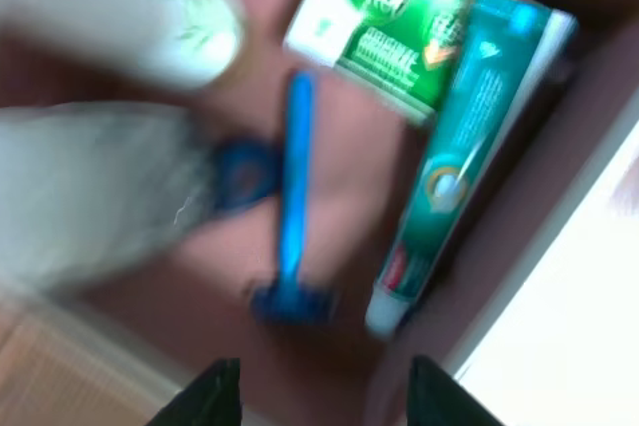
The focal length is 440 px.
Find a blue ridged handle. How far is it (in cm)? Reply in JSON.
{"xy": [302, 91], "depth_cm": 20.9}
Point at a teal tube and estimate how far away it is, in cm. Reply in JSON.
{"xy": [507, 24], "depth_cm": 17.6}
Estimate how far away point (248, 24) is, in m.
0.213
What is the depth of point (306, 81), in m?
0.208
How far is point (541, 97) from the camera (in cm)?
19.0
